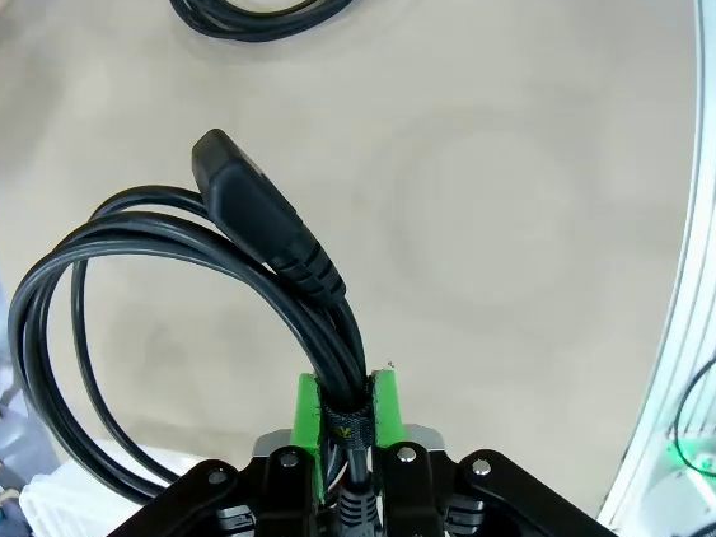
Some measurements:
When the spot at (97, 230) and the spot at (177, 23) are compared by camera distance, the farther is the spot at (177, 23).
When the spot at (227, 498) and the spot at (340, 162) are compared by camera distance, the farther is the spot at (340, 162).
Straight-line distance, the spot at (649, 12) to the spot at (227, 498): 35.1 centimetres.
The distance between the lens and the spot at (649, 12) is 23.4 centimetres.
